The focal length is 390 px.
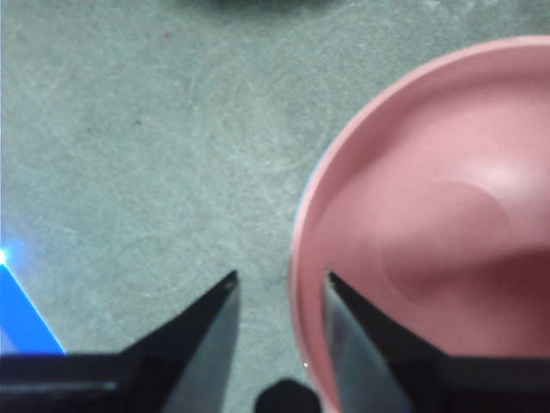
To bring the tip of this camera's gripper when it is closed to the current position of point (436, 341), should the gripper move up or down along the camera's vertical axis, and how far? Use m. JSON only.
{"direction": "down", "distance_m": 0.037}

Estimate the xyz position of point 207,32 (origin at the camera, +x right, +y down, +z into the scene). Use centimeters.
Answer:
(-4.0, -9.2, 20.7)

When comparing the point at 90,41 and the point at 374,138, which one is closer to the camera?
the point at 374,138

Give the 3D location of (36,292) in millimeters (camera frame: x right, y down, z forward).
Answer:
(-138, 49, 219)

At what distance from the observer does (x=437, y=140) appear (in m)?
0.187

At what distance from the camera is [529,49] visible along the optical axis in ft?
0.438

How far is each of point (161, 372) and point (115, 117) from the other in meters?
0.179

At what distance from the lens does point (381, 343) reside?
0.085 meters

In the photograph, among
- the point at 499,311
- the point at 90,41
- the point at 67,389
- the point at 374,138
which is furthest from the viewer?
the point at 90,41

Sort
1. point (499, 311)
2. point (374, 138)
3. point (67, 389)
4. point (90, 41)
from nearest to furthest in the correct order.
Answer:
point (67, 389), point (374, 138), point (499, 311), point (90, 41)

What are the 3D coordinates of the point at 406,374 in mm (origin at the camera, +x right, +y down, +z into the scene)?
(22, 30, 68)

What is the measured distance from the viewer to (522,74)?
0.145 m

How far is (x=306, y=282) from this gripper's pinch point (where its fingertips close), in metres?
0.019

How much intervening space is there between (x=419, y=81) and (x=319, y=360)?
0.341ft

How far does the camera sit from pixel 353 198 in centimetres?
17.6

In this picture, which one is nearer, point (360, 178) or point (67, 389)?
point (67, 389)

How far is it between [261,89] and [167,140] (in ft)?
0.192

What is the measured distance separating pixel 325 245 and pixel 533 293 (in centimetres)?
10.4

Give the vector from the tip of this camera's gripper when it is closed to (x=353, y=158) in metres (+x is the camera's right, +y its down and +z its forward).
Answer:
(0.029, -0.045, 0.022)

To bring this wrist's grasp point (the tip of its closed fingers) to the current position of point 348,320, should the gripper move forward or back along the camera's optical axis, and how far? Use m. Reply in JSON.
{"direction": "back", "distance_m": 0.035}

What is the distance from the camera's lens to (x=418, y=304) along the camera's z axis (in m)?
0.189

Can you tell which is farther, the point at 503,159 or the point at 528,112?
the point at 503,159

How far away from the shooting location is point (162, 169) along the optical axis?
0.212m

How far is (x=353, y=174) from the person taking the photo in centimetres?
16.7

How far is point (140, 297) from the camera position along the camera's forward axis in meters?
0.217

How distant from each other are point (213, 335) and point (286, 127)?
138mm

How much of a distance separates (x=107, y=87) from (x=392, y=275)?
0.179 m
